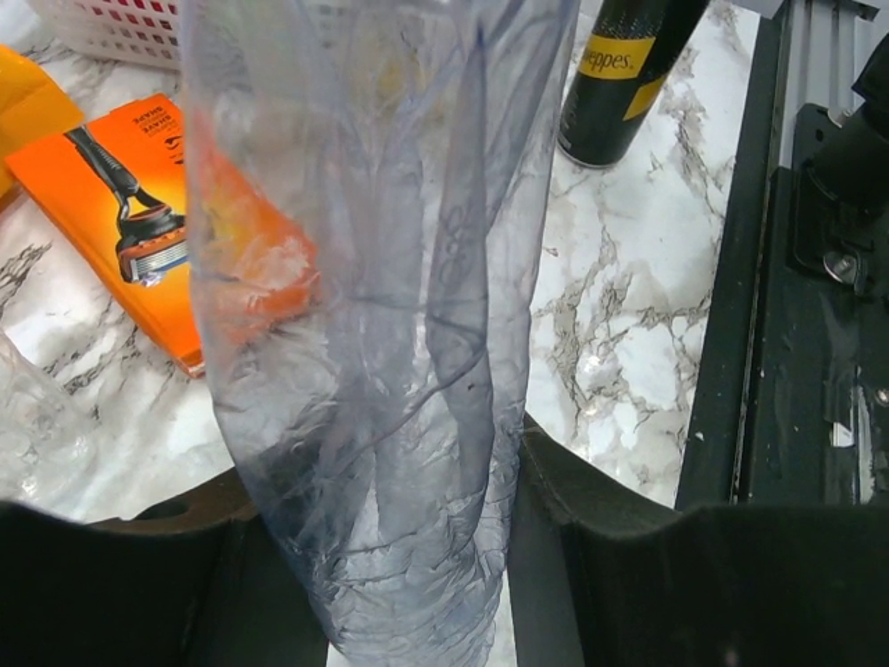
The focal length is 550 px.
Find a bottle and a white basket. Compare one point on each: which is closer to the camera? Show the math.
Bottle: pixel (636, 42), depth ≈ 31.4 cm
White basket: pixel (136, 31), depth ≈ 35.2 cm
Compare the depths: 31.4 < 35.2
Closer to the camera: bottle
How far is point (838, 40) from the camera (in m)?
0.551
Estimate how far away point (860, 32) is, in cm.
56.5
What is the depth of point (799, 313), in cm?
36.5
